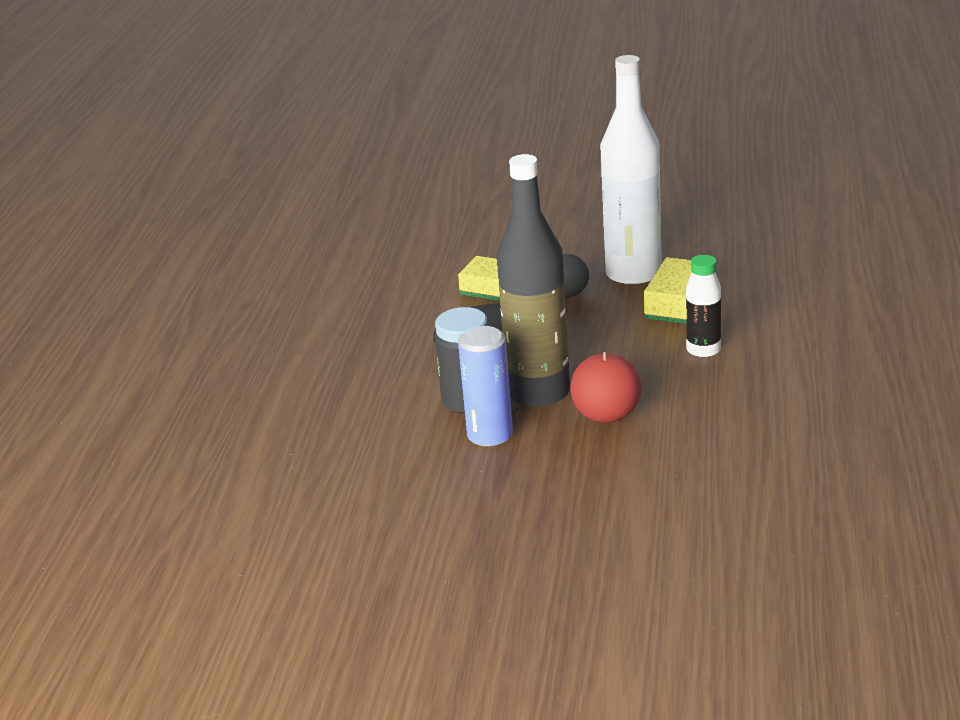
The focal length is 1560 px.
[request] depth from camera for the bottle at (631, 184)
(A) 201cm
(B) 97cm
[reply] (A) 201cm
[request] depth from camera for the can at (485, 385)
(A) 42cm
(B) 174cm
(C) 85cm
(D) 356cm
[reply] (B) 174cm
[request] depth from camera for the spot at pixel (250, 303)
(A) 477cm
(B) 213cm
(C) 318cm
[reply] (B) 213cm
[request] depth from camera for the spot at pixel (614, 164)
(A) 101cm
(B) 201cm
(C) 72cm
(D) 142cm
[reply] (B) 201cm
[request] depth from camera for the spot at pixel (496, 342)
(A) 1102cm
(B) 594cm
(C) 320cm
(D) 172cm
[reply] (D) 172cm
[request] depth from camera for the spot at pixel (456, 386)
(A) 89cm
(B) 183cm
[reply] (B) 183cm
